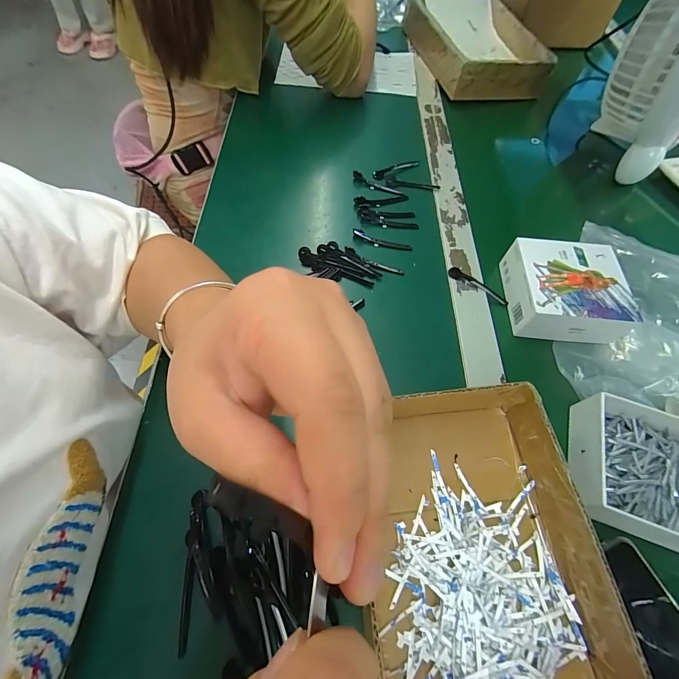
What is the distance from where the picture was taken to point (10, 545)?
0.559 ft

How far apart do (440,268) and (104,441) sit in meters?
0.358

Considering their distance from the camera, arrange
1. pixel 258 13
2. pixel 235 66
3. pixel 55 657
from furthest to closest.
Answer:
pixel 235 66
pixel 258 13
pixel 55 657

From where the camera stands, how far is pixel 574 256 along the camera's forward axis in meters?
0.370

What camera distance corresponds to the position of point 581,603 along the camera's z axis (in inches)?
9.56

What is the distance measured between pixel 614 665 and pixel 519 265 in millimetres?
324

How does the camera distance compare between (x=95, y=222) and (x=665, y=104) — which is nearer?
(x=95, y=222)

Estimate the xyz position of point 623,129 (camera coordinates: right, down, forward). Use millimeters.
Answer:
(417, -308, 502)

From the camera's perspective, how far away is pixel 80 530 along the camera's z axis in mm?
216

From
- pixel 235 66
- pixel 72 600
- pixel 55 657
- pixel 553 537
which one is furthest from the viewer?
pixel 235 66

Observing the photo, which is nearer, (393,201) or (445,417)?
(445,417)

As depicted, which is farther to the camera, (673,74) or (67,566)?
(673,74)

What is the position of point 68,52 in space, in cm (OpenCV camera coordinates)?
(-143.8, -152.3, 181.5)

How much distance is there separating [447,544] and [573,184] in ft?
2.087

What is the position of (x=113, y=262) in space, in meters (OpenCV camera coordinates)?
(-0.156, -0.053, 0.236)

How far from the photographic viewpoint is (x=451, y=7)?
0.640 metres

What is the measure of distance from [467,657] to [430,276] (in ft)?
1.088

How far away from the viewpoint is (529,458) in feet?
0.931

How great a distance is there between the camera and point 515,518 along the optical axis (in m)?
0.272

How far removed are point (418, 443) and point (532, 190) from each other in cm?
61.8

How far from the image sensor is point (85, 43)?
1773 mm

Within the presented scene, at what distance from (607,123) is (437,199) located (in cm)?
31.9

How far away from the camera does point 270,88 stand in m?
0.561
